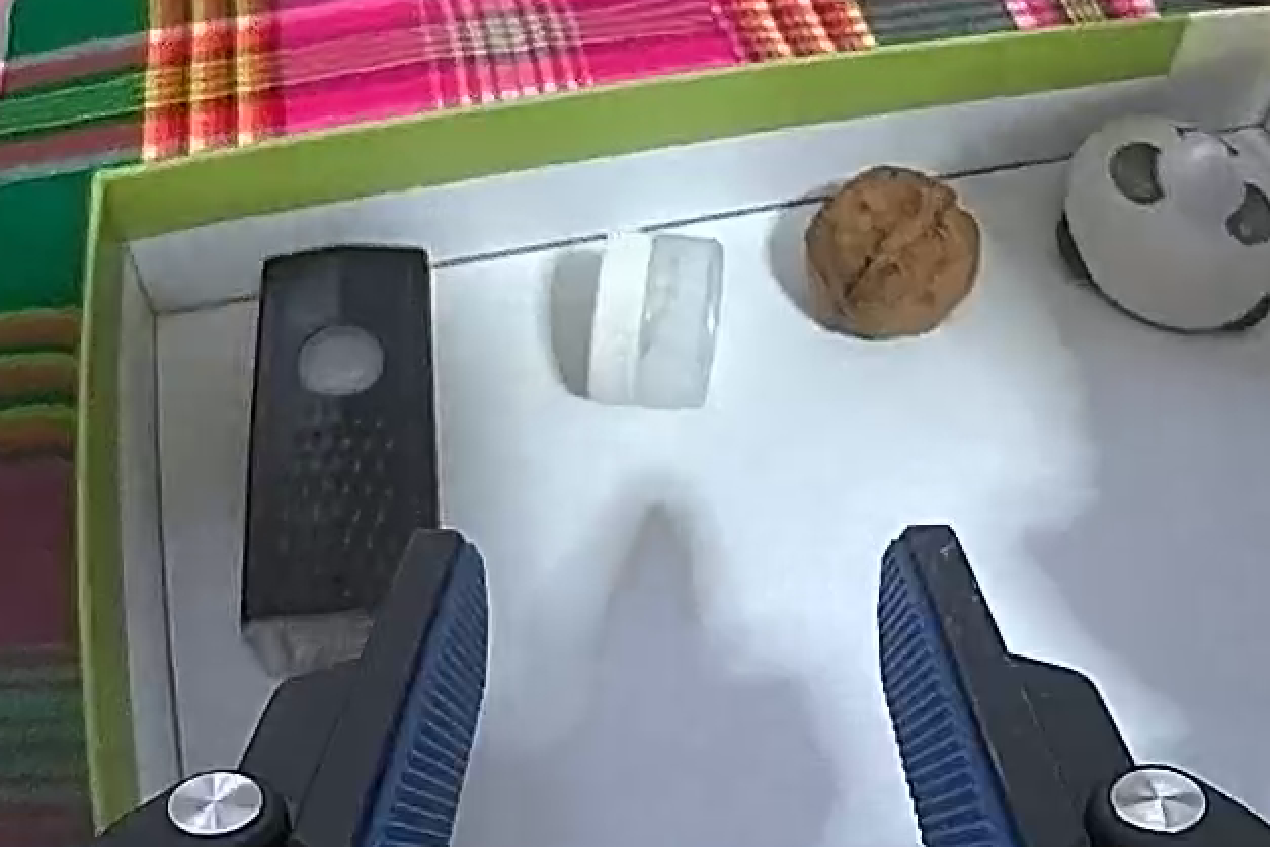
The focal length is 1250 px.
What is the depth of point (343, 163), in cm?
19.6
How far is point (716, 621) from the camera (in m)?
0.178
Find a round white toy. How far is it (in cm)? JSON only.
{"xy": [1169, 195], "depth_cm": 21.6}
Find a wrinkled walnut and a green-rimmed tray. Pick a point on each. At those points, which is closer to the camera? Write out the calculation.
Wrinkled walnut: at (896, 250), depth ≈ 19.9 cm
Green-rimmed tray: at (118, 489), depth ≈ 15.9 cm
Comparison: 15.9 < 19.9
Closer: green-rimmed tray
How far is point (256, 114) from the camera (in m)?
0.246
